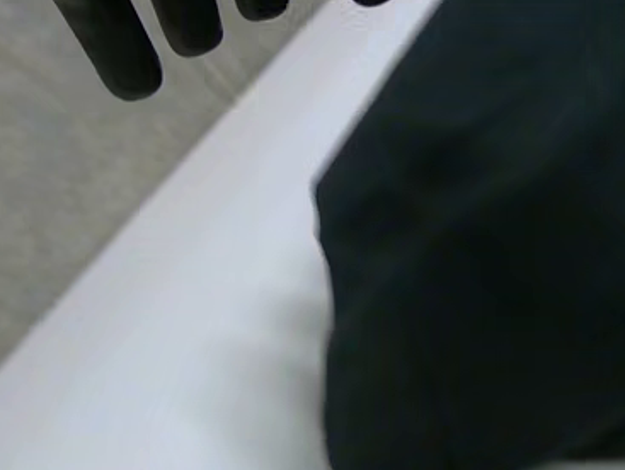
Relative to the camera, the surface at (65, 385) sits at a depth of 0.38 m.
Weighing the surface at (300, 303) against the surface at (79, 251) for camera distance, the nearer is the surface at (300, 303).
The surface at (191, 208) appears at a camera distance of 0.45 m.
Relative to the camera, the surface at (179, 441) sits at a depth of 0.26 m.
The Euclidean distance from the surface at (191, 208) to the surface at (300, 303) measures 0.21 m.
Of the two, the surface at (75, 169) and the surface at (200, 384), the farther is the surface at (75, 169).
